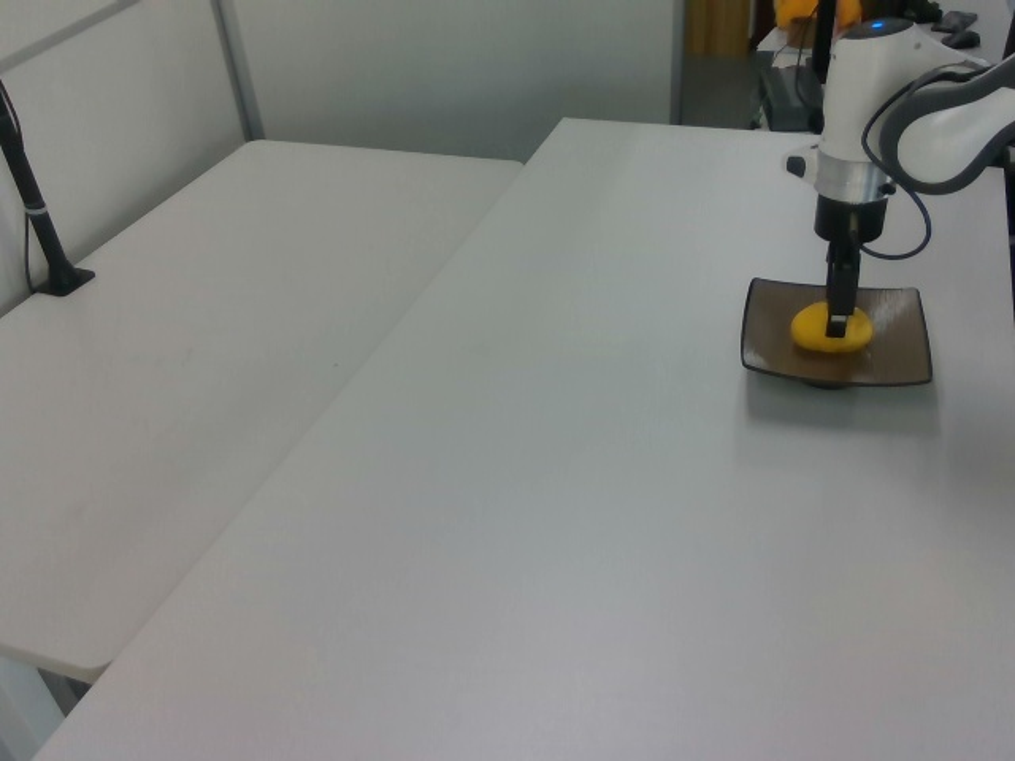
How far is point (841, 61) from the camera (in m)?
0.99
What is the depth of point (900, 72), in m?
0.97
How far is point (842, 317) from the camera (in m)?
1.12
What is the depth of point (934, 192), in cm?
93.4
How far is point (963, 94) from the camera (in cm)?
87.6
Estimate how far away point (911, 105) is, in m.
0.91
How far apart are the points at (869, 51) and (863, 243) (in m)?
0.22
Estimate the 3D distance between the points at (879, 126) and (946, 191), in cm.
11.4
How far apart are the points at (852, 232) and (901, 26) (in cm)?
22.0
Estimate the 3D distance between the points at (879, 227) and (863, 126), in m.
0.13
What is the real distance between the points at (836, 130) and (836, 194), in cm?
6.9
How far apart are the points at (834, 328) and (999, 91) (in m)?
0.34
